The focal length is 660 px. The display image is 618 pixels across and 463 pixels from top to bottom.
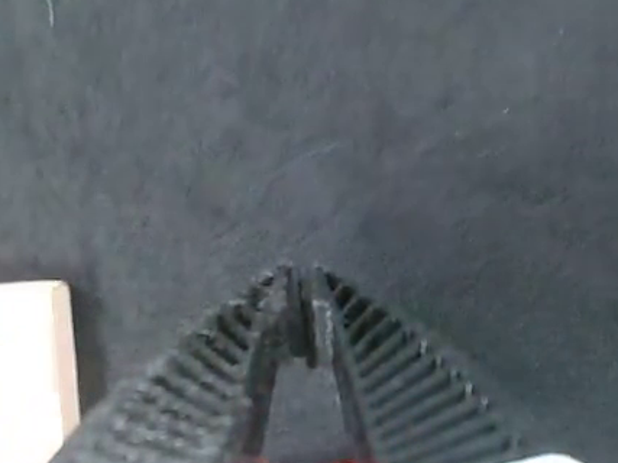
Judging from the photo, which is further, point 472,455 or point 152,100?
point 152,100

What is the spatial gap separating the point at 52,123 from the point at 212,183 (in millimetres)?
39

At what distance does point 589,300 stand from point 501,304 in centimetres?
1.9

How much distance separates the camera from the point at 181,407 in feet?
0.30

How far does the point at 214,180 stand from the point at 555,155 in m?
0.08

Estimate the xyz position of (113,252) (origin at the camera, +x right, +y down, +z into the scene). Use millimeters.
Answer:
(-45, 5, 155)

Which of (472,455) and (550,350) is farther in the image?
(550,350)

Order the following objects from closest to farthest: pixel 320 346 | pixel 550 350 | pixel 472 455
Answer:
pixel 472 455
pixel 320 346
pixel 550 350

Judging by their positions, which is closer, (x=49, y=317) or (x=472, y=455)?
(x=472, y=455)

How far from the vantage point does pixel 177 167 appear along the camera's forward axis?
15.2 cm

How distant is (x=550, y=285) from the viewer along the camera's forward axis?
0.14m

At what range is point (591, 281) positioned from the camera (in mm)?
142

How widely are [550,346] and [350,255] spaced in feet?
0.16

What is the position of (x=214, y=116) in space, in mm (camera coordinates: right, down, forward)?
(-21, -26, 150)

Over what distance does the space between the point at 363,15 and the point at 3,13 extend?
8.3cm

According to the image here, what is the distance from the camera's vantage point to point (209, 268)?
0.15 m

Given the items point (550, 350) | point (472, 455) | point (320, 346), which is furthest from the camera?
point (550, 350)

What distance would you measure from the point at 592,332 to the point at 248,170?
8.5cm

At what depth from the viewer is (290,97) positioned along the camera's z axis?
0.15 metres

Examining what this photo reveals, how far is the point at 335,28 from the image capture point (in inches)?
5.73

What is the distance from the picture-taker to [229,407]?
0.09m

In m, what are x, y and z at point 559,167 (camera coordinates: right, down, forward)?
(0.055, -0.014, 0.142)

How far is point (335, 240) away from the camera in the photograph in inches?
5.85
